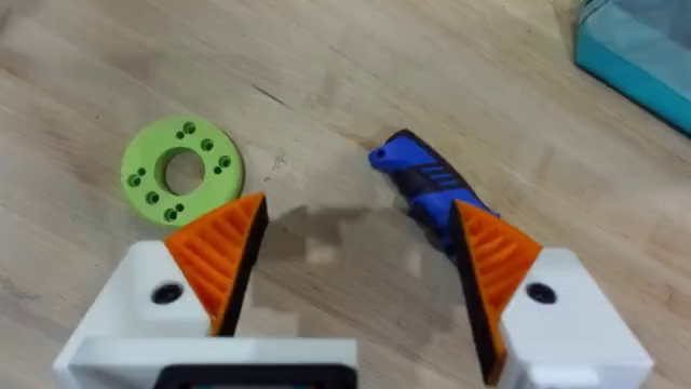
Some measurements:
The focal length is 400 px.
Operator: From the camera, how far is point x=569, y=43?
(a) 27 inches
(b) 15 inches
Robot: (b) 15 inches
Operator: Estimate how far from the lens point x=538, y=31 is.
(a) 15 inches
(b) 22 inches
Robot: (a) 15 inches
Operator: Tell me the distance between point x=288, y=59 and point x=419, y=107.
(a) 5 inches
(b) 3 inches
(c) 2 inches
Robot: (a) 5 inches
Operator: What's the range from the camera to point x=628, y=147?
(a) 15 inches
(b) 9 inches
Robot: (a) 15 inches
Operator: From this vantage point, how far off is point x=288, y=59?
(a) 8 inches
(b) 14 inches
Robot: (b) 14 inches
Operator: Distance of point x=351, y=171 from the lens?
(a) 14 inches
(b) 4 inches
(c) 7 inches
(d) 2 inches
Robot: (a) 14 inches
